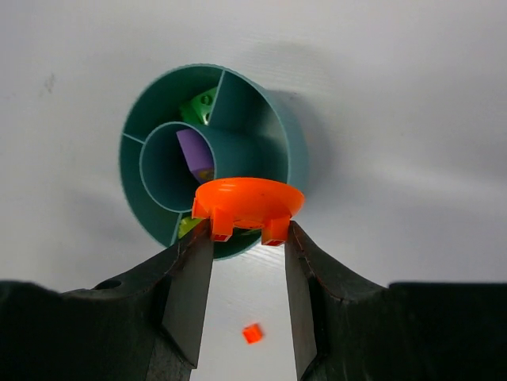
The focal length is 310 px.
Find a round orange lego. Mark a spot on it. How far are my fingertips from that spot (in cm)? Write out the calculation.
Where the fingertips would meet: pixel (248, 227), depth ≈ 14.9 cm
Round orange lego: pixel (245, 202), depth ≈ 12.3 cm
Ahead = object depth − fingertip depth = 12.3 − 14.9 = -2.6 cm
Right of the fingertips ≈ 0.0 cm
Down from the fingertips ≈ -1.3 cm
Total distance = √(ahead² + right² + down²) = √((-2.6)² + 0.0² + (-1.3)²) = 2.9 cm
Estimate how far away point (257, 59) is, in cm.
30.6
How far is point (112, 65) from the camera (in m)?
0.365
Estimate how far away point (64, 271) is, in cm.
43.4
